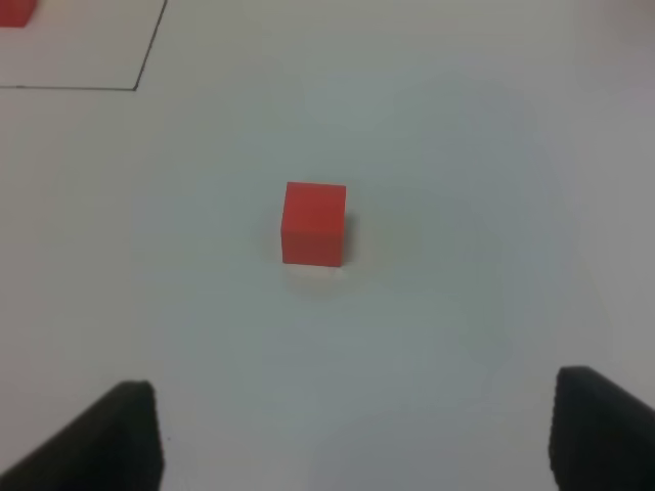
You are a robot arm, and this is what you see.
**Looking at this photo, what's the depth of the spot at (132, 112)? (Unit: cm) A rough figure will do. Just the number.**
51

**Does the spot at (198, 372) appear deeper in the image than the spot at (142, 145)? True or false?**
False.

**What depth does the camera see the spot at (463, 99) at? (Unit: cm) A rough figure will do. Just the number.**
52

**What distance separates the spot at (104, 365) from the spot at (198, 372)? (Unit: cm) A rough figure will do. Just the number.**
6

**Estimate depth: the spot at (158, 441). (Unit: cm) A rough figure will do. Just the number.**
12

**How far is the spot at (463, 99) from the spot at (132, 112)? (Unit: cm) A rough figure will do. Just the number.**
27

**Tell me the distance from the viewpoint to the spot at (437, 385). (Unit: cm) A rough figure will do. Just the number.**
37

